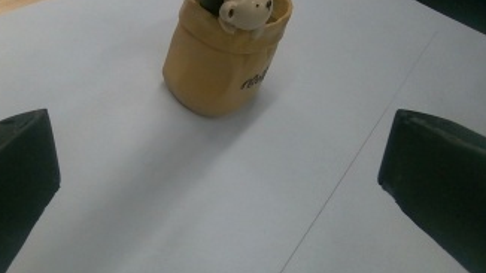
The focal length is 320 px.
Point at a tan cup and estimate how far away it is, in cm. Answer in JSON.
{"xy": [225, 54], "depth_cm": 20.5}
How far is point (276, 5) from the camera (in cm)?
23.2
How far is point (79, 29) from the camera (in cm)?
28.2
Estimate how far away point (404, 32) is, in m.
0.394
